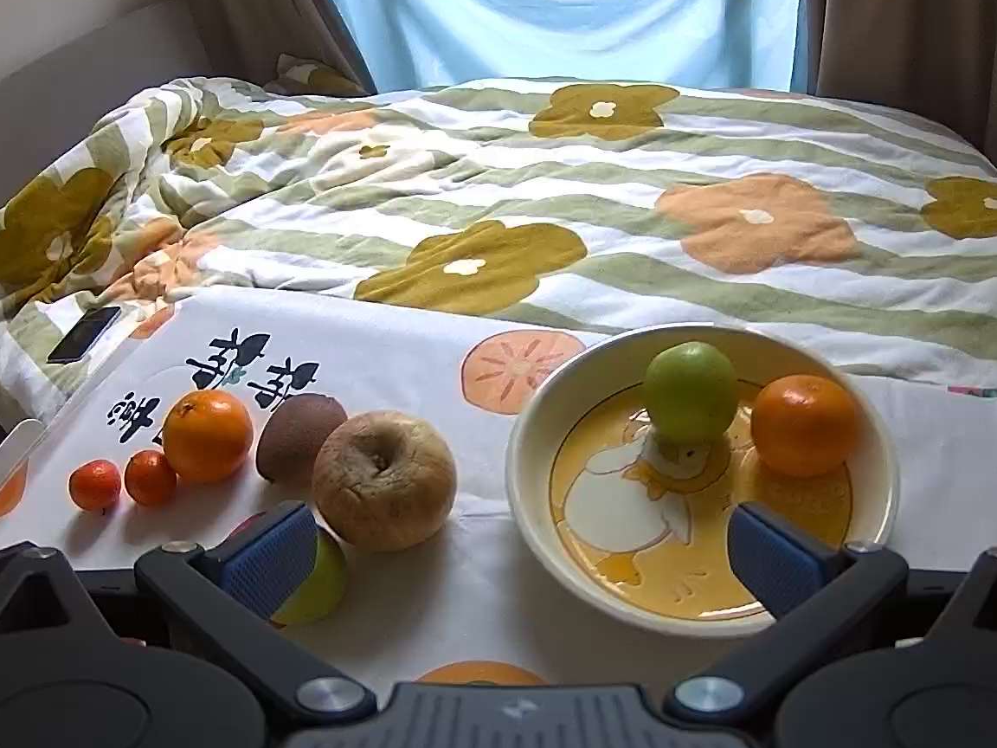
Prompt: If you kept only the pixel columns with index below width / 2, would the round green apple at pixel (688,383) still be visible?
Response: no

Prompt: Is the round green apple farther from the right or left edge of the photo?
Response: left

